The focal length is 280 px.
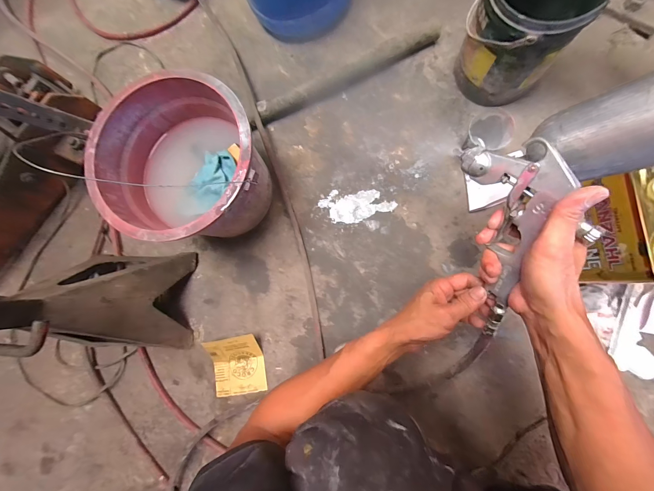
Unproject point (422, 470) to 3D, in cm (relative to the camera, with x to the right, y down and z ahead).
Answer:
(6.6, 15.4, 19.0)

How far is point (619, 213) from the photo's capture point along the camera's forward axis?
33.8 cm

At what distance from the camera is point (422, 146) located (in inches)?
23.88

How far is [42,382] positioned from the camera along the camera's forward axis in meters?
0.685

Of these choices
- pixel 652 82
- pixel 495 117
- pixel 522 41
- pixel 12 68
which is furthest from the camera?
pixel 12 68

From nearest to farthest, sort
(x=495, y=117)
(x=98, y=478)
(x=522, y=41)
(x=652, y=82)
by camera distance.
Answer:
(x=652, y=82) < (x=522, y=41) < (x=495, y=117) < (x=98, y=478)

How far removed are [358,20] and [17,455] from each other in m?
1.381

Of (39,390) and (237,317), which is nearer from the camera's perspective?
(237,317)

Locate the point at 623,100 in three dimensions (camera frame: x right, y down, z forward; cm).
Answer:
(24.1, -11.8, 22.5)

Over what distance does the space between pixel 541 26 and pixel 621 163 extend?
300mm

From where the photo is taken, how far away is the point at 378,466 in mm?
187

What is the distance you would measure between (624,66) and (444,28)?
352mm

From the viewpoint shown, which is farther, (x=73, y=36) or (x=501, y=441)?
(x=73, y=36)

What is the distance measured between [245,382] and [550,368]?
54.6 cm

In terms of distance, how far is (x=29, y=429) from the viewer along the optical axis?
26.92 inches

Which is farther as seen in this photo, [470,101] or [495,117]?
[470,101]

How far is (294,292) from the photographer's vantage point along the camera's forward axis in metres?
0.608

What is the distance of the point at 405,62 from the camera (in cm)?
62.3

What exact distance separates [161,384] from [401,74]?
2.942 feet

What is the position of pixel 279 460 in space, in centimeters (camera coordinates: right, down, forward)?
(-4.1, 18.6, 23.9)

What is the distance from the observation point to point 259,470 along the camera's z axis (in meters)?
0.231

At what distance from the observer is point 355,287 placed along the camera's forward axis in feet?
1.951

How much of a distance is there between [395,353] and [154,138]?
21.86 inches
